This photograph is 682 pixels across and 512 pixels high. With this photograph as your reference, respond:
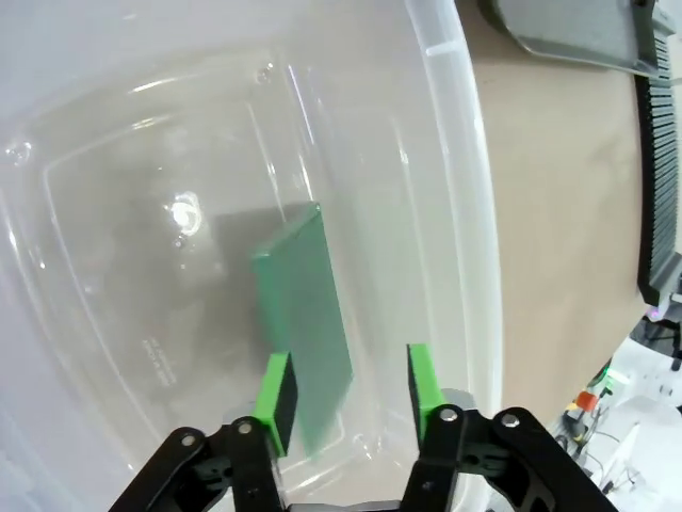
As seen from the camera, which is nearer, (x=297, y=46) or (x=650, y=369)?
(x=297, y=46)

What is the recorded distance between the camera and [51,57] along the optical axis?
12.9cm

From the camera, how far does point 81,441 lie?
0.172 meters

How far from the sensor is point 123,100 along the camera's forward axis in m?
0.153

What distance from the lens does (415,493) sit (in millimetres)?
75

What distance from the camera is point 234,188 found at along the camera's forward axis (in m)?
0.190

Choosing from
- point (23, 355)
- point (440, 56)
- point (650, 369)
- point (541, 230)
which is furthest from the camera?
point (650, 369)

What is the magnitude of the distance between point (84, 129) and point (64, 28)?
5.7 centimetres

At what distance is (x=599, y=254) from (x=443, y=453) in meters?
0.432

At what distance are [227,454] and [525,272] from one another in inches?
12.11

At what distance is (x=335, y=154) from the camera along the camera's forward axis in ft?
0.679

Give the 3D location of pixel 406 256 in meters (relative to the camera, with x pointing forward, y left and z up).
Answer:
(0.187, -0.032, 0.003)

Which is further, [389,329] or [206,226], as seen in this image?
[389,329]

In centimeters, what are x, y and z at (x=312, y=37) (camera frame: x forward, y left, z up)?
(19.0, 1.6, 12.5)

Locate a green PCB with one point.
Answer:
(304, 309)

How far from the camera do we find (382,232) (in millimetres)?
198

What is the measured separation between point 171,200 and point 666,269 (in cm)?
74.4

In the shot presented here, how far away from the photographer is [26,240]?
14.3cm
